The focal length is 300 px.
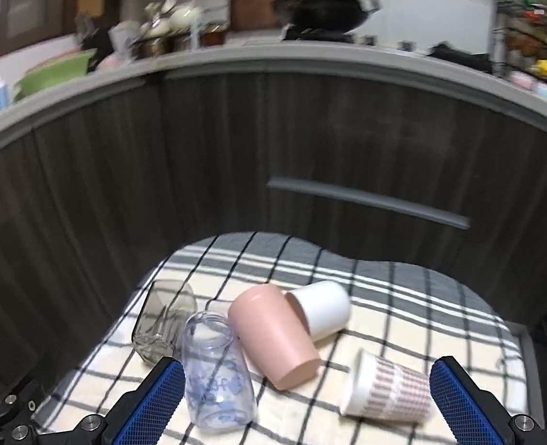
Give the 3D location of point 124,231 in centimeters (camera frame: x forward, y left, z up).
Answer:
(86.2, 47.4, -1.2)

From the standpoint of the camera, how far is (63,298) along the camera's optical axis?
648 millimetres

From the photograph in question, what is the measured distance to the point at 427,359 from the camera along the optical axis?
307mm

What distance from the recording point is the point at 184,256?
49.9cm

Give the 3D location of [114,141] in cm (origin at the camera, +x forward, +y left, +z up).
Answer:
(75.4, 46.0, 24.9)

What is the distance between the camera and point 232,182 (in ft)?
3.071

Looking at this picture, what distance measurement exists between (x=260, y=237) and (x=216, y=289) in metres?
0.141

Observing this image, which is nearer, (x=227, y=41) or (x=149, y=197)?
(x=149, y=197)

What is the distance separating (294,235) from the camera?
95.0cm

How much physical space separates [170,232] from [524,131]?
3.858 feet

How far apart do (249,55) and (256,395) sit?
0.741m

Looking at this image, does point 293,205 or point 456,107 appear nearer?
point 456,107

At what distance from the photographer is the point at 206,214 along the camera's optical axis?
1052mm

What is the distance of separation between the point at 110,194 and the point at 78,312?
1.150ft

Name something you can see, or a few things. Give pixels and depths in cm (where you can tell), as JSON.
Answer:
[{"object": "drawer handle", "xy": [368, 200], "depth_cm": 78.3}, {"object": "white cup", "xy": [322, 307], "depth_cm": 32.4}, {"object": "pink cup", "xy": [271, 334], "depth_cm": 28.9}, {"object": "smoky square glass", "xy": [161, 324]}, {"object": "wok", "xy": [327, 4]}, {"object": "spice rack", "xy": [539, 49]}]

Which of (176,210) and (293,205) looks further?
(176,210)

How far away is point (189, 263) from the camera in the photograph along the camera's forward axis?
0.482 metres

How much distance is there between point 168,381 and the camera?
9.3cm
